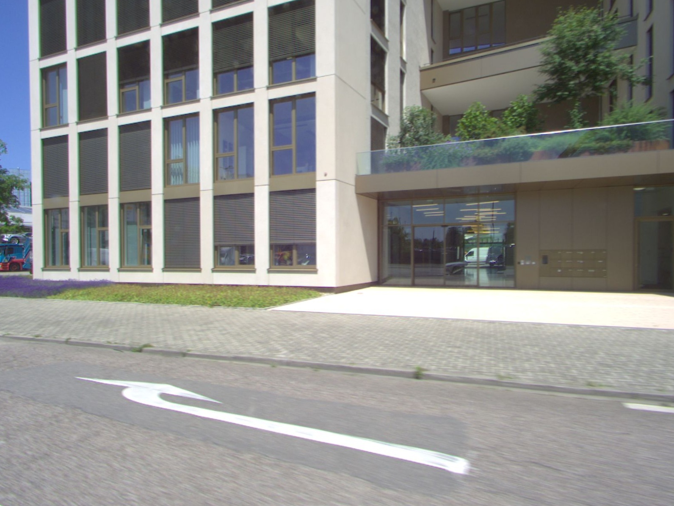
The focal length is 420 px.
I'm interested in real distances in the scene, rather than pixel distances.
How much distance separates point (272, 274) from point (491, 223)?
9372 millimetres

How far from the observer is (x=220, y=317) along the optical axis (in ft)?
33.8

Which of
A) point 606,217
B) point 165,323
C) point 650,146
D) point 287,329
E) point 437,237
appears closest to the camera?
point 287,329

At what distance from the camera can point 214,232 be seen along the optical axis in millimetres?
17493

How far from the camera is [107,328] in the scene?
9073mm

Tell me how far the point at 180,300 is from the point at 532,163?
12713mm

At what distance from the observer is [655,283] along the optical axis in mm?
19098

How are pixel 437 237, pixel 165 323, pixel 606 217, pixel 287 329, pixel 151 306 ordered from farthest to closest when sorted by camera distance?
pixel 437 237 → pixel 606 217 → pixel 151 306 → pixel 165 323 → pixel 287 329

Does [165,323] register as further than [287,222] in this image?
No

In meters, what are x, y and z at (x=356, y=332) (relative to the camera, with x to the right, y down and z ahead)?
(0.38, 1.55, 8.46)

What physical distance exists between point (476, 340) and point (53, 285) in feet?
53.0

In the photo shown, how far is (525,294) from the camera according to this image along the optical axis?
15005 millimetres

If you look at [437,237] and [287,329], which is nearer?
[287,329]

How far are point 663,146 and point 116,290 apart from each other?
19406 mm

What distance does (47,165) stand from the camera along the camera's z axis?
21.2 meters

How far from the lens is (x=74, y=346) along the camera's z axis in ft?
24.8

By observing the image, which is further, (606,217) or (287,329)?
(606,217)

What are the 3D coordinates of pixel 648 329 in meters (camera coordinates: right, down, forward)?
(6.35, 1.50, 8.87)

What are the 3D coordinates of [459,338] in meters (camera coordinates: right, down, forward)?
(2.25, 1.54, 7.85)

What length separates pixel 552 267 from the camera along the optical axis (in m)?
16.9

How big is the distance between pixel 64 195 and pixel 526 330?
21913mm

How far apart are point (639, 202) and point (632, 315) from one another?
11.6 m

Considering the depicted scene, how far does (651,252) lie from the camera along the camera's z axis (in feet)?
61.7
